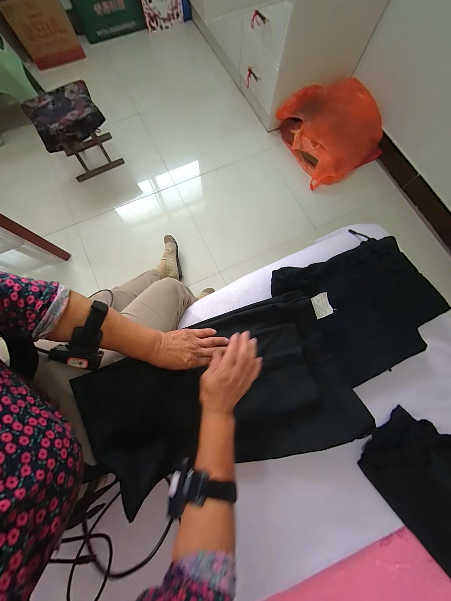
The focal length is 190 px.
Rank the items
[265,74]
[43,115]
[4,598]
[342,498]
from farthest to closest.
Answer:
[265,74], [43,115], [342,498], [4,598]

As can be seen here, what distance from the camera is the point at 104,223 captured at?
3.684 feet

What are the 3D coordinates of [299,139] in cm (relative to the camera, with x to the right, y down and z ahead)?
(45.0, -98.6, 118.9)

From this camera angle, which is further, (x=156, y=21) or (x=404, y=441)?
(x=156, y=21)

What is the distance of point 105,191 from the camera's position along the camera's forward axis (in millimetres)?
1248

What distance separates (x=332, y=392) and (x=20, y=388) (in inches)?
20.30

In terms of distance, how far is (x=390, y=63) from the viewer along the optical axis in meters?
1.248

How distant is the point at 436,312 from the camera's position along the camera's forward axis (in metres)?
0.453

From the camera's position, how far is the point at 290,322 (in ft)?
1.481

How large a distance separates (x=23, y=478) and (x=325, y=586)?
0.612 m

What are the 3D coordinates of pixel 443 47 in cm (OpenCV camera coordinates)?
(125.4, -145.8, 111.9)

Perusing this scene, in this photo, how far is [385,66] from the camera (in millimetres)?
1265

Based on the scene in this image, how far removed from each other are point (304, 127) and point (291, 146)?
11.1 centimetres

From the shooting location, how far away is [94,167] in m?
1.225

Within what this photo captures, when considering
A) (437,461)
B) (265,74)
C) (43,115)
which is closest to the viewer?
(437,461)

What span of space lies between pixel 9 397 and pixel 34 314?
97 mm

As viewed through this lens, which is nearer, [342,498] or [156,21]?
[342,498]

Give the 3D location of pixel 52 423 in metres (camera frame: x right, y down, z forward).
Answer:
(-0.194, 0.138, 0.218)

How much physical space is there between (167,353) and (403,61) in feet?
7.179

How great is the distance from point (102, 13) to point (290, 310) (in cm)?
232.9

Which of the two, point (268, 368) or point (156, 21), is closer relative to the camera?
point (268, 368)

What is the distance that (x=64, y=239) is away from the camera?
1065 millimetres

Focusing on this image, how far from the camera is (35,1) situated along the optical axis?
1.026 m
